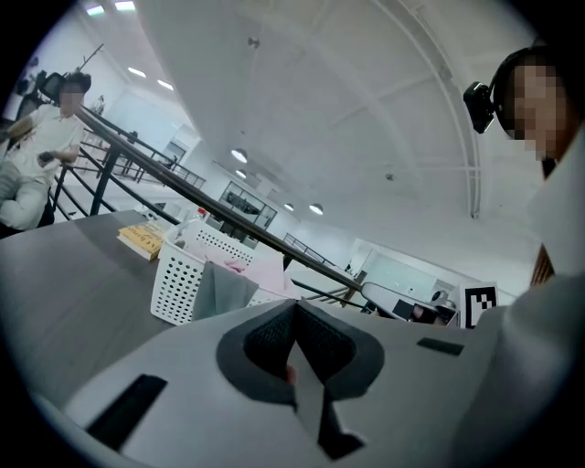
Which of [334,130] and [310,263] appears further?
[334,130]

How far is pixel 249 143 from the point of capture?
4.22 m

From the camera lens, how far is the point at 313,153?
3659 mm

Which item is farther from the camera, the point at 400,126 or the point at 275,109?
the point at 275,109

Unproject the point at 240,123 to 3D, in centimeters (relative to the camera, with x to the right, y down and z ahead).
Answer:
(-163.5, -333.1, 341.4)

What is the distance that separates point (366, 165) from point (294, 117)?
2.14 m

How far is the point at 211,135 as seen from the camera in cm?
367.3

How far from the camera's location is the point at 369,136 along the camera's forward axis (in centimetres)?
233.7

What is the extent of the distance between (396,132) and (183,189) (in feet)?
10.64

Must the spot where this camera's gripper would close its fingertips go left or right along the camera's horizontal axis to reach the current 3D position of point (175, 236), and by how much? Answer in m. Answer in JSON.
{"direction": "left", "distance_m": 0.282}

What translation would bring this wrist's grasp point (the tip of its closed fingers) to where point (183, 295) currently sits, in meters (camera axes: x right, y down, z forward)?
(-0.244, 0.080, 0.122)

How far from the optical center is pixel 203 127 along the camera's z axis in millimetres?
2976

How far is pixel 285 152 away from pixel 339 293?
4533 mm

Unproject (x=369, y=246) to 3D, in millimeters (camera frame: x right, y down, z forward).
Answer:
(2824, 501, 4828)

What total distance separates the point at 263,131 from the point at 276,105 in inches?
42.61

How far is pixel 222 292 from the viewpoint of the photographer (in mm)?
236

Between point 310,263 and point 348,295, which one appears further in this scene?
point 348,295

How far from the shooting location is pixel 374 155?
266.5 centimetres

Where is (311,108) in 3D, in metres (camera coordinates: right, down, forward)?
(0.361, -2.721, 2.399)

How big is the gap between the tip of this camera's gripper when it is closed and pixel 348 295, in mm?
3884

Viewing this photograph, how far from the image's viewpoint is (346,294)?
336.0cm

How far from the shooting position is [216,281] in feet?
0.76

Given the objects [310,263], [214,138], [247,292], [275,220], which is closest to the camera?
[247,292]

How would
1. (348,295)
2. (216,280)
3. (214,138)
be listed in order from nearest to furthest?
(216,280)
(348,295)
(214,138)

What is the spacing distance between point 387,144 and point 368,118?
0.66 m

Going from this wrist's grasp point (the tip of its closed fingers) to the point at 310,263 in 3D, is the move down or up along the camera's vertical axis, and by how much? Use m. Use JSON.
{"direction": "down", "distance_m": 0.186}

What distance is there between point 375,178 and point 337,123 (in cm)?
166.9
